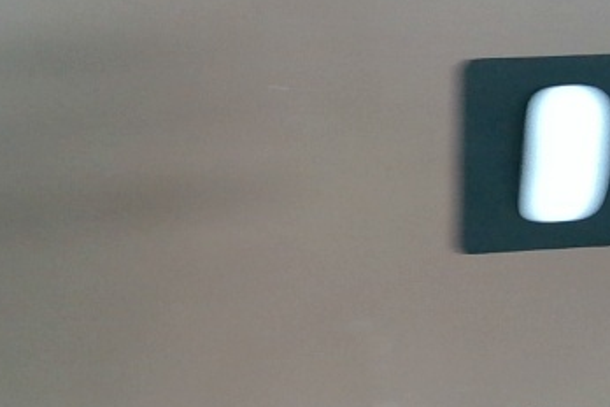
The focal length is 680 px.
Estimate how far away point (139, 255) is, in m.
0.549
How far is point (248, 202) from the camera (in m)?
0.540
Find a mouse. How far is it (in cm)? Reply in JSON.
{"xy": [568, 123], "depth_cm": 53.7}
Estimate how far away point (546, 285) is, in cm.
58.6
